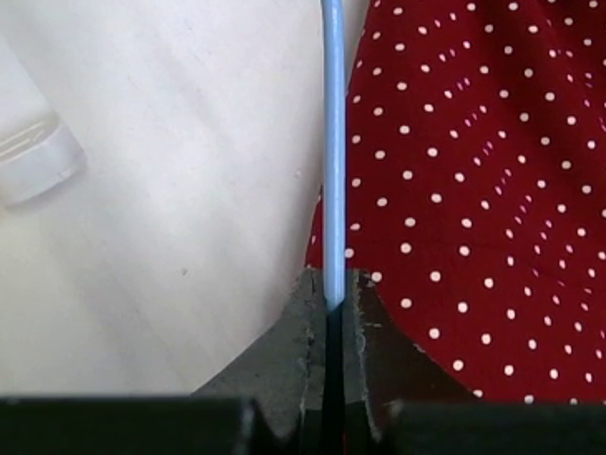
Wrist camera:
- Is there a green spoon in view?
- Nope.
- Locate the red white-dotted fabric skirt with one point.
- (571, 140)
